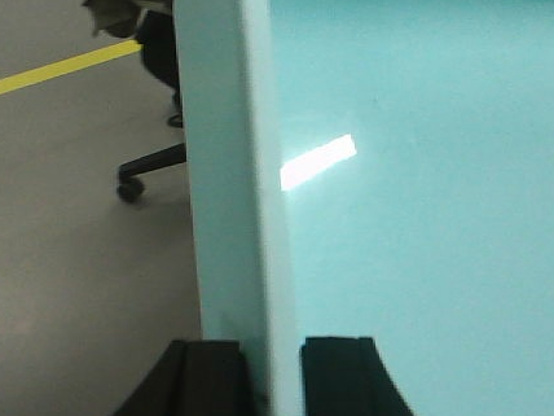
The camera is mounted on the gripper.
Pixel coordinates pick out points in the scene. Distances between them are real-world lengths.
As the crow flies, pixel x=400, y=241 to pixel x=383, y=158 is 3 centimetres.
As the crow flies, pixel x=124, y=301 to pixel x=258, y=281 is 132 centimetres.
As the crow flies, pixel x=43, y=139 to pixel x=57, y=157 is 8 centimetres.
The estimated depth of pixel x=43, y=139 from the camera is 164 centimetres.
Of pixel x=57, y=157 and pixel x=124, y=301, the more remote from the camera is pixel x=57, y=157.
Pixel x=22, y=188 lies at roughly 153 centimetres from the camera.
